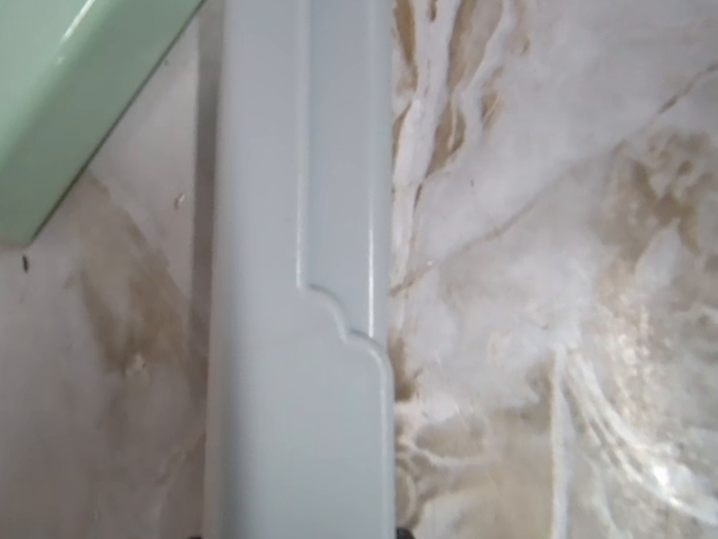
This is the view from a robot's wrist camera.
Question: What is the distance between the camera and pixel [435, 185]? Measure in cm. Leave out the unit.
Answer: 11

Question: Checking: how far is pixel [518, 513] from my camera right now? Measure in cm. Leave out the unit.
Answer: 10

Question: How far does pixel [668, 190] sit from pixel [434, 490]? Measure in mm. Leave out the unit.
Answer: 72

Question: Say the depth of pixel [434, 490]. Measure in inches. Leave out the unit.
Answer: 4

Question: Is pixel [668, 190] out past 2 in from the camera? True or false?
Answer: True

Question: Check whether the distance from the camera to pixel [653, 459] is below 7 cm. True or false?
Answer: False

